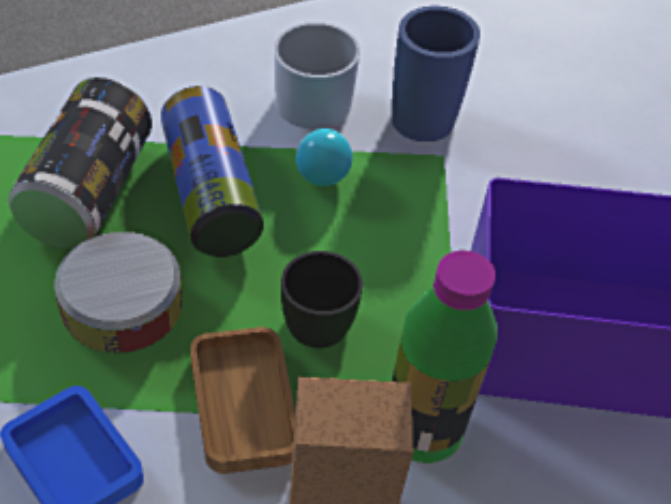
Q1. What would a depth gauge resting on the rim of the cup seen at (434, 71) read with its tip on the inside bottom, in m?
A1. 0.082

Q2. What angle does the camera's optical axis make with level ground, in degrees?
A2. 49

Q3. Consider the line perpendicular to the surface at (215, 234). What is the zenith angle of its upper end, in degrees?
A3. 90

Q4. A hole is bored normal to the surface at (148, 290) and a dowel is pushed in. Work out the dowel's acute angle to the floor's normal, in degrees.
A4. 0

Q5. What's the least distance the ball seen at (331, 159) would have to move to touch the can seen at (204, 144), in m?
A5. 0.040

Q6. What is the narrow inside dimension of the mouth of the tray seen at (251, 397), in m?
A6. 0.053

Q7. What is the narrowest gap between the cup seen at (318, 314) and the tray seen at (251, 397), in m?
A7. 0.010

